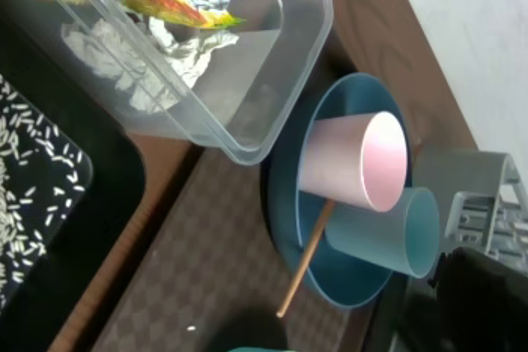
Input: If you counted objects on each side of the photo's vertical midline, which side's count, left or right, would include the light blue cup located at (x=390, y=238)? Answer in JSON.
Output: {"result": "right"}
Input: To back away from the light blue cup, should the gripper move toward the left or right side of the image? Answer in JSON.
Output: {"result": "left"}
